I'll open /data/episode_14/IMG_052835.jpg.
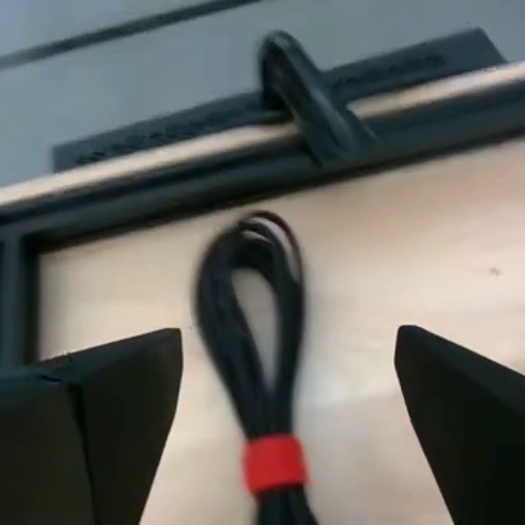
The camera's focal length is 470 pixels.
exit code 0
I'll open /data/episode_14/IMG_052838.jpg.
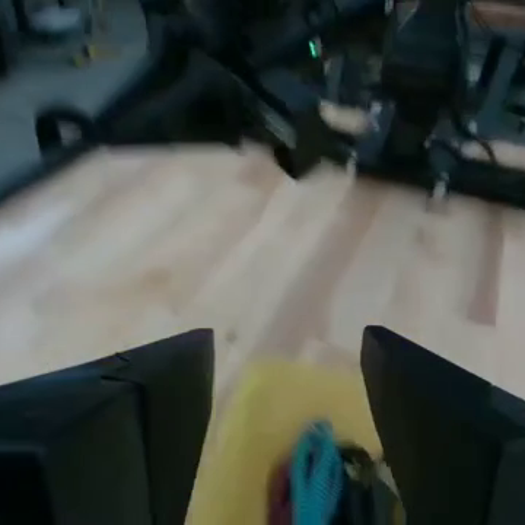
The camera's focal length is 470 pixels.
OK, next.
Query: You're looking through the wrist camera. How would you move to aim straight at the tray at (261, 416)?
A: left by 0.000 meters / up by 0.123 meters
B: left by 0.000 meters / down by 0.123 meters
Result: B
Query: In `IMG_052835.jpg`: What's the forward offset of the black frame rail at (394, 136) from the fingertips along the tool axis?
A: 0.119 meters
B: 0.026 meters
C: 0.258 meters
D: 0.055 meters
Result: A
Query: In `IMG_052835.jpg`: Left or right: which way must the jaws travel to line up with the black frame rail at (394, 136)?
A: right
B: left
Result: A
